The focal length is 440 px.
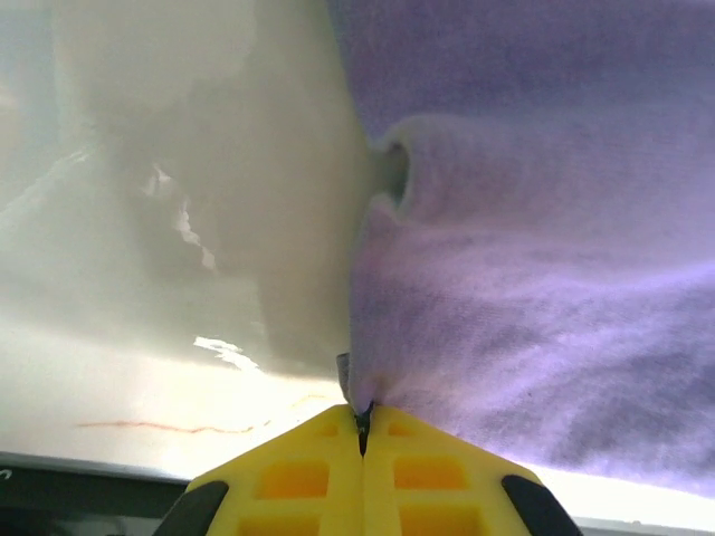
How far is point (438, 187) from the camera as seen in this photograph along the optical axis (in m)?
0.07

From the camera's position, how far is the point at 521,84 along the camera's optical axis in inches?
2.73

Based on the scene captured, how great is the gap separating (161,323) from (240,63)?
2.20 inches

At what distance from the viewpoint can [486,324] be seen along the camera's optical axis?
0.09 m

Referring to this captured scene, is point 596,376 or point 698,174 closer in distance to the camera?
point 698,174

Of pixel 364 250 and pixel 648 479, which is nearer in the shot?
pixel 364 250

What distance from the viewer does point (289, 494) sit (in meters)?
0.07

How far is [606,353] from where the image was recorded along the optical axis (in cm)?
9.9

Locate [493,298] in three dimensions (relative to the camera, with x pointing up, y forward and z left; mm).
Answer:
(-6, 90, -28)

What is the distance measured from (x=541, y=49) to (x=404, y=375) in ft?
0.22

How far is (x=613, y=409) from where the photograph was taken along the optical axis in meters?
0.10

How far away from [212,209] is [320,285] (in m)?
0.03

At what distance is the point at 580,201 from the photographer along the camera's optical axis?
0.08 m

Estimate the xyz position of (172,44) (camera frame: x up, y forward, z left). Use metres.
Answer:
(0.032, 0.062, 0.027)

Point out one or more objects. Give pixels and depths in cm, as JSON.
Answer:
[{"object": "purple tee", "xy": [536, 279], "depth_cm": 8.7}]

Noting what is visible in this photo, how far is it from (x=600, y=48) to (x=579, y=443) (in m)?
0.09

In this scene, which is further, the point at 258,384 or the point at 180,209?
the point at 258,384

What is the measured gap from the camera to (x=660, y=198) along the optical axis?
3.01 inches
